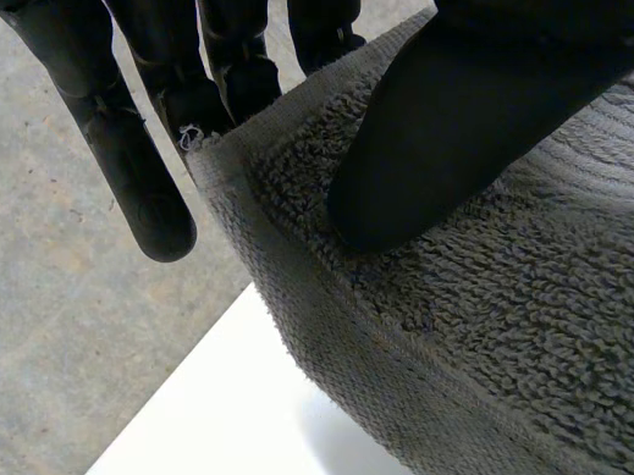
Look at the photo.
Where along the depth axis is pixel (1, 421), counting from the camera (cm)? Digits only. 42.4
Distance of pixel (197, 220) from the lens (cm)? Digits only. 47.7
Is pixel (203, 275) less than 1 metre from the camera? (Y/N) Y.
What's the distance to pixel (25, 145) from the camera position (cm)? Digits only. 42.2
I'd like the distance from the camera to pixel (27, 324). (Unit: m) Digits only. 0.429
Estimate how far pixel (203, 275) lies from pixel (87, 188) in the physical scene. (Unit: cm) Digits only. 13.7
